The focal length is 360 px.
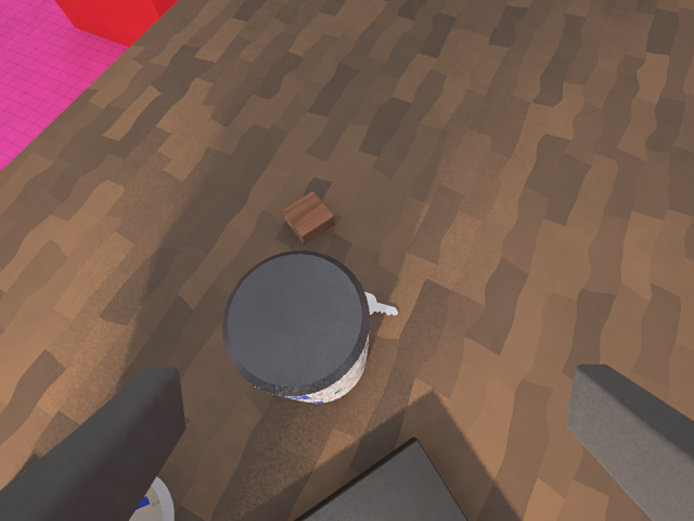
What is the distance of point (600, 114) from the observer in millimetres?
359

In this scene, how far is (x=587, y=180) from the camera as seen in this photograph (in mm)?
329

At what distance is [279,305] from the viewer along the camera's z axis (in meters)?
0.18

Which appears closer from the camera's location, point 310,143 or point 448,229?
point 448,229

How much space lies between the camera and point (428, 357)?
273 mm

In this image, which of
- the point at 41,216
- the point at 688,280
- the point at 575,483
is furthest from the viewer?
the point at 41,216

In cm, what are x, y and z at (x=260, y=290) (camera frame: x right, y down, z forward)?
(-4.4, 1.5, 18.2)

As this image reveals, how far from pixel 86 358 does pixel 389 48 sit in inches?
16.74

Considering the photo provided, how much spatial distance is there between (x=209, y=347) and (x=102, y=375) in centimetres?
8.3

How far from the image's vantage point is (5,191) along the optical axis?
34.9 cm

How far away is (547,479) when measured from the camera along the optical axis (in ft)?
0.78

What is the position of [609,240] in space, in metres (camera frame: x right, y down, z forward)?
(0.223, -0.017, 0.305)

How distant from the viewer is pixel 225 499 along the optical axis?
0.792 ft

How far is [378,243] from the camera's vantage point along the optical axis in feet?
1.02

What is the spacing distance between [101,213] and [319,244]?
0.21 m

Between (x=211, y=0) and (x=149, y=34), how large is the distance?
0.09 m

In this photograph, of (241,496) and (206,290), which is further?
(206,290)

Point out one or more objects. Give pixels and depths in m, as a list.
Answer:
- block (308, 217): 0.306 m
- key (380, 306): 0.287 m
- can (298, 327): 0.174 m
